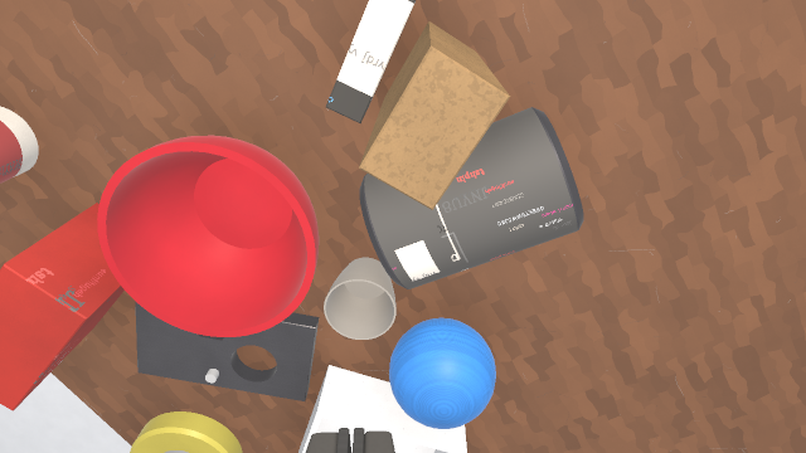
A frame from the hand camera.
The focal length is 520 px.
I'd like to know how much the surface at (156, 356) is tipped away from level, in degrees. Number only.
0
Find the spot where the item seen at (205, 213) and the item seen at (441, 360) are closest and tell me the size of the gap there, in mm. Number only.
78
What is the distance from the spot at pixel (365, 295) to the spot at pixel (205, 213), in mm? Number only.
123
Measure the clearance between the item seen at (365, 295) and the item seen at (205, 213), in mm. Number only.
17
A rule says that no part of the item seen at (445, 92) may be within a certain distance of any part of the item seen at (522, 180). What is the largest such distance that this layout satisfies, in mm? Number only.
5
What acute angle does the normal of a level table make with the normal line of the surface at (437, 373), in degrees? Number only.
39
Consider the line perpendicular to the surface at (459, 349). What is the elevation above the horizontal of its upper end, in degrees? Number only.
24
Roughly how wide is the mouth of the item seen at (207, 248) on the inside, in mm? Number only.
112
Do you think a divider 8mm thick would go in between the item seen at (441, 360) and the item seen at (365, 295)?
Yes.
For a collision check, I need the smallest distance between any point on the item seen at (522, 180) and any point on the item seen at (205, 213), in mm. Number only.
28
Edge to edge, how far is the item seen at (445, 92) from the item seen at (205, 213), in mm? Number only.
58
